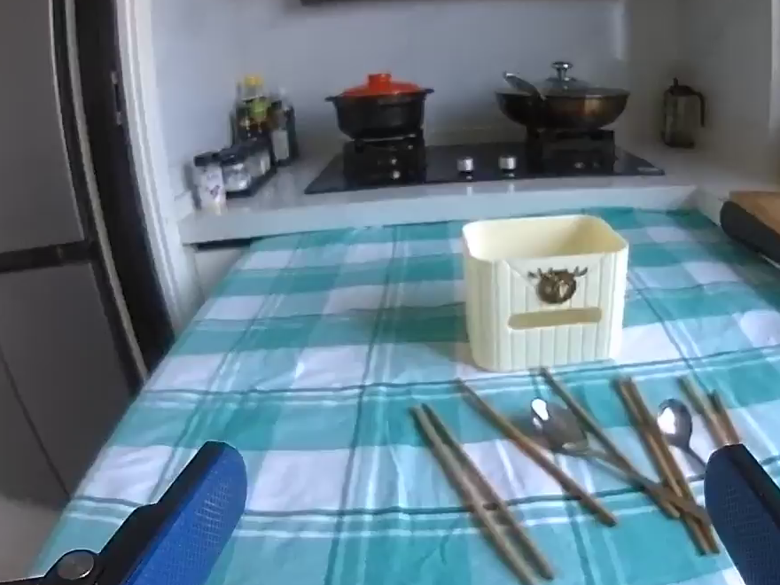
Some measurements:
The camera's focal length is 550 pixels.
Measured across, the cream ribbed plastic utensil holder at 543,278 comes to 161 mm.
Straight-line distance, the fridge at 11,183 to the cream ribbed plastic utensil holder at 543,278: 1089 mm.
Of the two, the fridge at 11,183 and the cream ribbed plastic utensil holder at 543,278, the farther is the fridge.
